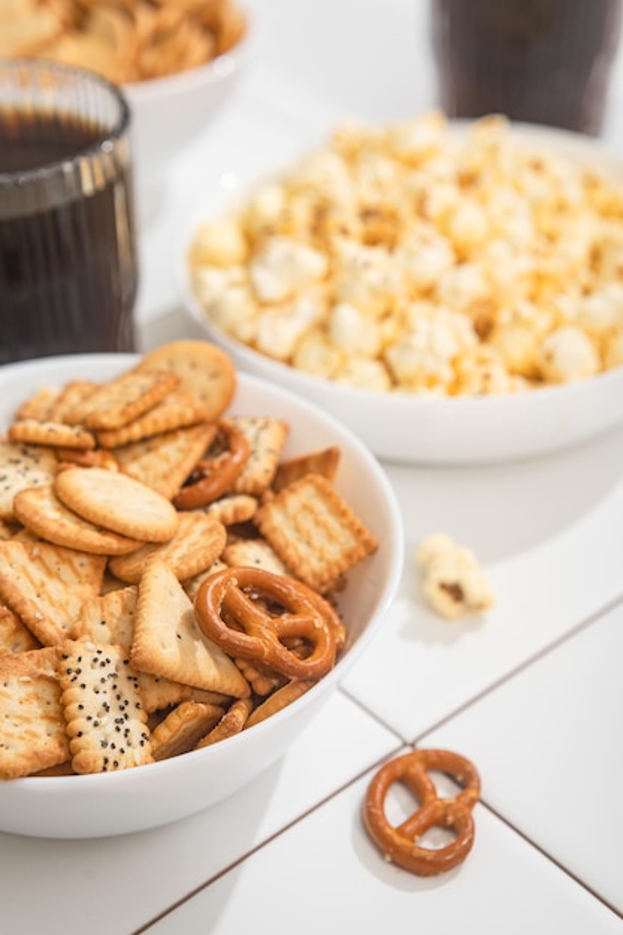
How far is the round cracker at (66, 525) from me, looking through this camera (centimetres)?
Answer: about 58.0 centimetres
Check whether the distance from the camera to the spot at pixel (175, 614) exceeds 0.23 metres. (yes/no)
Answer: yes
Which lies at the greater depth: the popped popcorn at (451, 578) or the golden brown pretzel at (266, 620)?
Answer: the popped popcorn
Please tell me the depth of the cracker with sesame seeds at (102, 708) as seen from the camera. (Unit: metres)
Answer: about 0.533 metres
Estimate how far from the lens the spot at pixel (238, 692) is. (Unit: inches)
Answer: about 21.7 inches
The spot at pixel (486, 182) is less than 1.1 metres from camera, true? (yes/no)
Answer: yes
